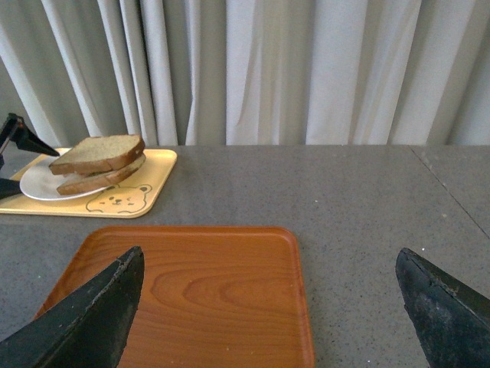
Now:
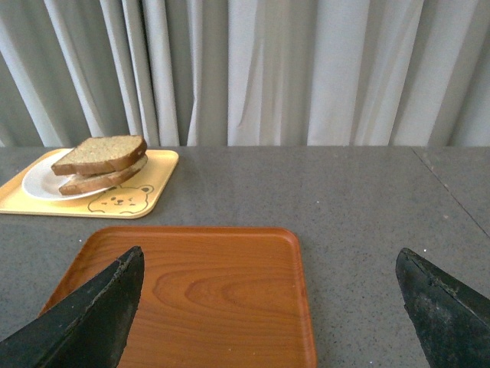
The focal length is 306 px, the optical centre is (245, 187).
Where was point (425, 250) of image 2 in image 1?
[423, 249]
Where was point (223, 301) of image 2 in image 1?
[221, 301]
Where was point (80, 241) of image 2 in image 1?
[78, 240]
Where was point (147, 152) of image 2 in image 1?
[145, 151]
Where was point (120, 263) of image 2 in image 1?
on the gripper
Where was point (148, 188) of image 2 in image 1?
[147, 188]
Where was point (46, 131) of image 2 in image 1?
[44, 131]
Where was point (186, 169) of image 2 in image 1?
[184, 169]
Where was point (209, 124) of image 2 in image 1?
[207, 124]
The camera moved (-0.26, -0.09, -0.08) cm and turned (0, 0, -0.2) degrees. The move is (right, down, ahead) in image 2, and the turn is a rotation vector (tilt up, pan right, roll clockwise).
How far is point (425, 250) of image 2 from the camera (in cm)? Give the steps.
In image 1: (423, 249)
Lens distortion: small
Without the rotation = (423, 249) rotated by (0, 0, 0.2) degrees = (423, 250)
Disparity in x = 423 - 425 = -2 px, too small to triangulate
Depth: about 43.0 cm
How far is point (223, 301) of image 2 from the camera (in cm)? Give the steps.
In image 1: (221, 301)
Lens distortion: small
Without the rotation = (221, 301) rotated by (0, 0, 0.2) degrees = (221, 301)
Disparity in x = 221 - 223 = -2 px, too small to triangulate
Depth: about 36.3 cm
